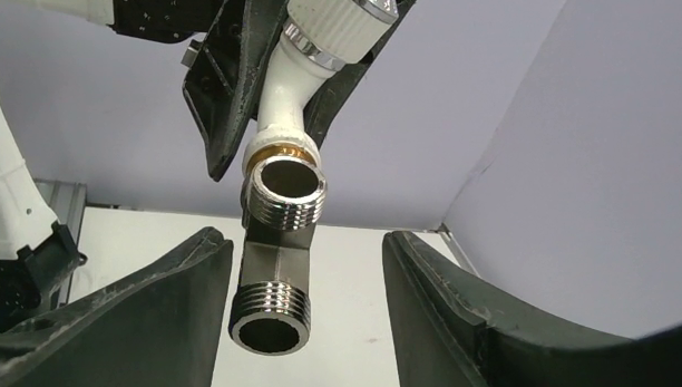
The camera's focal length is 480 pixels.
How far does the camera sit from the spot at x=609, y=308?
29.1 in

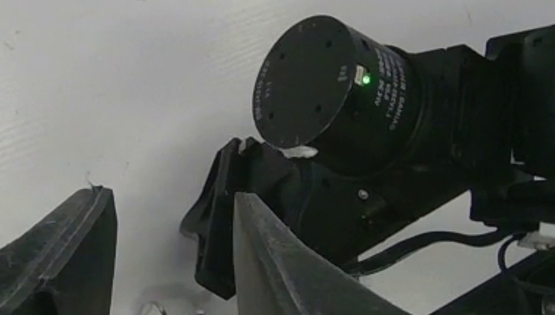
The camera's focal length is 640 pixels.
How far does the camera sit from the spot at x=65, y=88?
15.9 in

